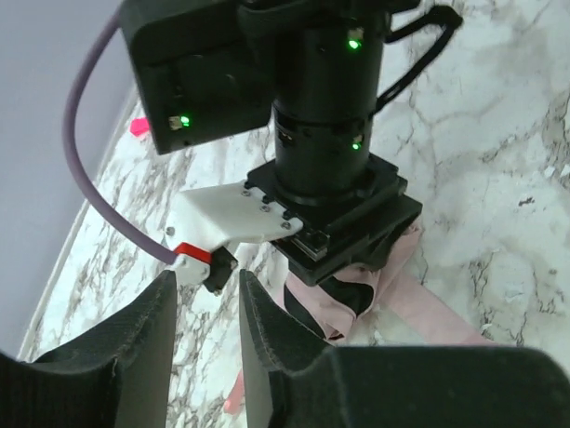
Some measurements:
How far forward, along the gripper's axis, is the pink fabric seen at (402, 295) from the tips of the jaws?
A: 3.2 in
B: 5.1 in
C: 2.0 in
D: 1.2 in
A
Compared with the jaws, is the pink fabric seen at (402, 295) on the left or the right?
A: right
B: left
A
